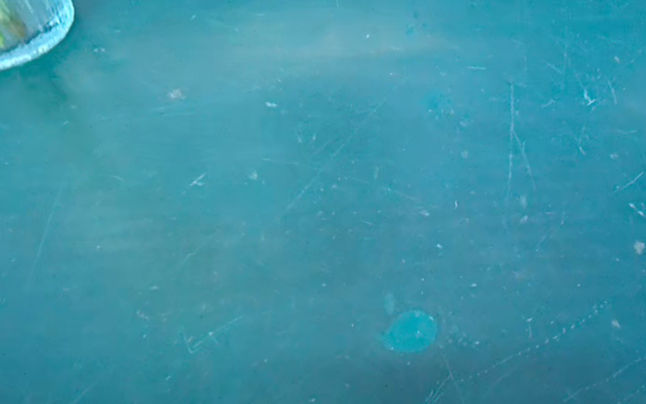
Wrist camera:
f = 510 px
If I'm looking through this camera, how far away is point [268, 28]?
11.4 in.
How far does the camera sit from point [144, 324]?
7.6 in.
Let me know whether point [420, 108] is farther from the camera than 4 in. Write 1 for yes and 0 for no.
1
Guess how far point [390, 137] is from the lens.
9.1 in.
I wonder if point [246, 344] is further away from the camera than point [95, 62]. Write 1 for yes and 0 for no.
0
Distance from point [246, 344] to point [390, 137]?
4.2 in.
